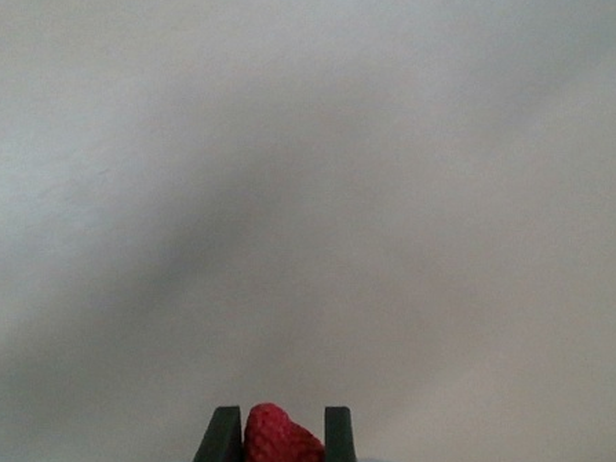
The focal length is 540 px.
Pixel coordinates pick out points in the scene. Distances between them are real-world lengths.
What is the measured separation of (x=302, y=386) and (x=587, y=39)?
0.304 m

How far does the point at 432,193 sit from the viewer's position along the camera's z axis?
350mm

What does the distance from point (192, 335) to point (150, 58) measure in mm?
192

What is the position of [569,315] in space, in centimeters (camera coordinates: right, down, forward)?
(19.2, 6.2, 38.5)

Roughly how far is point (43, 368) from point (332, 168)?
0.262 metres

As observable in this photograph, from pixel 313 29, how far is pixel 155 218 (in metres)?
0.157

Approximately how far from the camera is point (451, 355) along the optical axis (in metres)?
0.397

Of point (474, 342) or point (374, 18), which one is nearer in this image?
point (374, 18)

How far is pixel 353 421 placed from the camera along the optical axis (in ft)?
1.378

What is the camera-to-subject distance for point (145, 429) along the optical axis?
1.381 ft

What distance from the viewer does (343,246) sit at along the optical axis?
36.4 cm

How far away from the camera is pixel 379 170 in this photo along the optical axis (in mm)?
343

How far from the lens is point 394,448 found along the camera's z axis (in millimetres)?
431

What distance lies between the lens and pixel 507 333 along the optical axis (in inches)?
15.35

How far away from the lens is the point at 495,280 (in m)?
0.374

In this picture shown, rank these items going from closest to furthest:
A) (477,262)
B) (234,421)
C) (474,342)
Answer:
(234,421)
(477,262)
(474,342)

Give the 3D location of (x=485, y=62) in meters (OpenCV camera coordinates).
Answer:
(0.107, -0.101, 0.318)

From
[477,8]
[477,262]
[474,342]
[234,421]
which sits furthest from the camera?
[474,342]

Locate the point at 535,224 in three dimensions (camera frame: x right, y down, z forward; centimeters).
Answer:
(15.4, -0.5, 35.8)

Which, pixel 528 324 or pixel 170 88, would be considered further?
pixel 528 324

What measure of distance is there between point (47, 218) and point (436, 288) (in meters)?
0.269

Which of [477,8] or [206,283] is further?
[206,283]

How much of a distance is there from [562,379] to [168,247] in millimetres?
313
